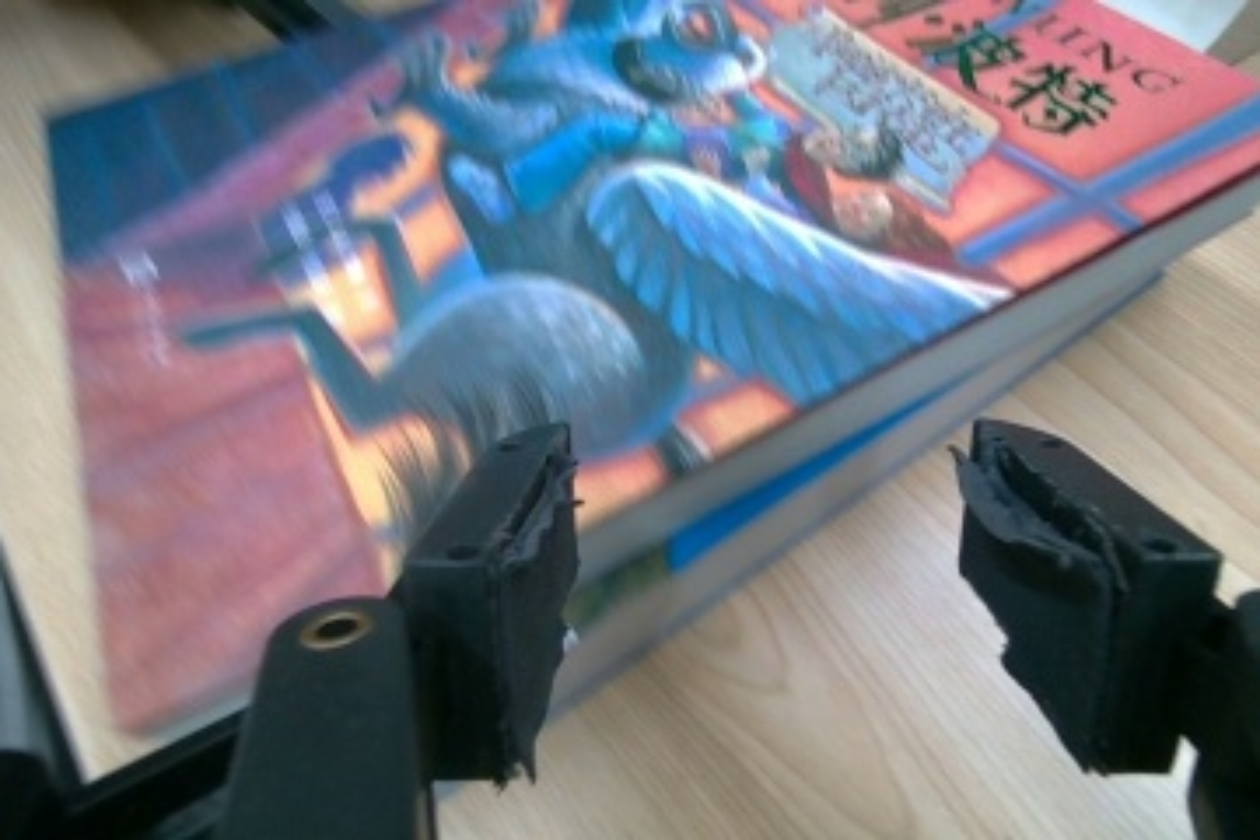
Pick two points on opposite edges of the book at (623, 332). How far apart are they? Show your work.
Real span ≈ 22.5 cm
Edges: (77, 393), (1152, 275)
Span in pixels = √((1152 - 77)² + (393 - 275)²) = 1081 px
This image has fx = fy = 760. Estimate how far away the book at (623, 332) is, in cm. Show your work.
Depth = focal length · real span / span in pixels = 760 · 22.5 / 1081 = 15.8 cm
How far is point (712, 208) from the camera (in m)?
0.161
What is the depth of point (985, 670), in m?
0.160
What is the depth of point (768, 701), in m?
0.156
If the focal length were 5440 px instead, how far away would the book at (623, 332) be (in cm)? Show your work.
Depth = focal length · real span / span in pixels = 5440 · 22.5 / 1081 = 113.2 cm
